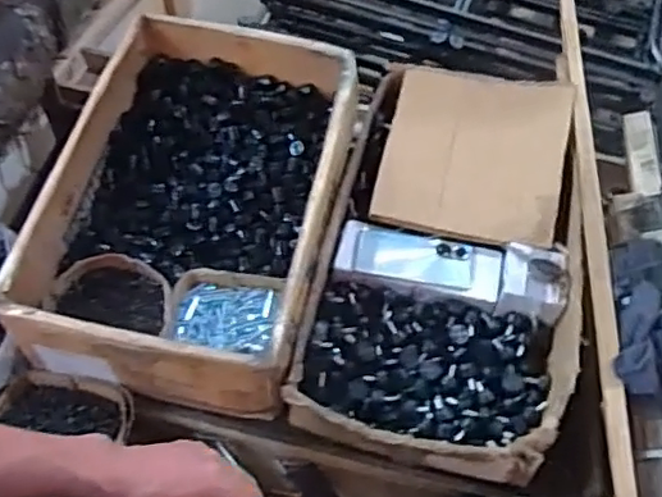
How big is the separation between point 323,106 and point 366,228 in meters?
0.23

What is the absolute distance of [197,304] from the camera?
97.5 centimetres

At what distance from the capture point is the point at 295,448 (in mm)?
963

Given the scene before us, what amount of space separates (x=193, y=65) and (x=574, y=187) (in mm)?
603

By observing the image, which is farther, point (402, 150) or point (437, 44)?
point (437, 44)

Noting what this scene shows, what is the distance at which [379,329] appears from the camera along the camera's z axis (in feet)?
3.21

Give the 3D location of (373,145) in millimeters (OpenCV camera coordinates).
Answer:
(64, -157, 1116)

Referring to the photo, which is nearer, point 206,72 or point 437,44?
point 206,72

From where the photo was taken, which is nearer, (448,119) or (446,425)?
(446,425)

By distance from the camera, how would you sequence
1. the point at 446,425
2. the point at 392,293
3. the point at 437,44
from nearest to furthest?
the point at 446,425, the point at 392,293, the point at 437,44

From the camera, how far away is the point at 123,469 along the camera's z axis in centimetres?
63.5

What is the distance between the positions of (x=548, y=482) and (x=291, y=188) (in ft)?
1.69

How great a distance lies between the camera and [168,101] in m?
1.13

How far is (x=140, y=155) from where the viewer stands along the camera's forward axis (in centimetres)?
110.3

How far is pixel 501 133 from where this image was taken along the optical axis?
3.448ft

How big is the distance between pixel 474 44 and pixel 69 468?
4.617 feet

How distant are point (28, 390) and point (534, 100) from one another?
2.624 ft

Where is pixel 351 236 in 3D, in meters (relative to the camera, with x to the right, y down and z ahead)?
(0.029, -0.017, 1.033)

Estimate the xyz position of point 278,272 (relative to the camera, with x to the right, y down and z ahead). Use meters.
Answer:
(-0.072, 0.032, 1.010)

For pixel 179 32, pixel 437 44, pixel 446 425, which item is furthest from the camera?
pixel 437 44

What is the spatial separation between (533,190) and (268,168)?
1.236ft

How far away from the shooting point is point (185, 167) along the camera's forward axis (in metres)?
1.10

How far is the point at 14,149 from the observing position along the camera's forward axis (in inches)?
51.24
